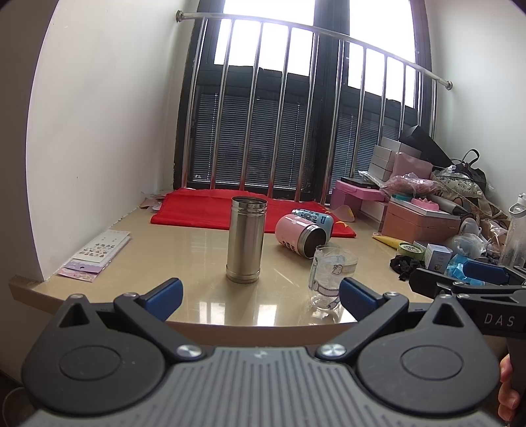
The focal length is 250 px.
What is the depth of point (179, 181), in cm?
110.8
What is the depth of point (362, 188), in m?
0.935
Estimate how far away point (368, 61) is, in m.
1.004
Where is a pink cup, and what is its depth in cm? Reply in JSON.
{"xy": [298, 235], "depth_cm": 55.3}
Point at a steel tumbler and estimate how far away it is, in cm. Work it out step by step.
Location: (245, 238)
Edge pixels: (241, 283), (250, 196)
Apparent size = sqrt((250 - 241)^2 + (283 - 196)^2) = 87 px
Physical size: about 15.7 cm
Distance = focal length * physical size / apparent size = 250 * 15.7 / 87 = 45.1 cm
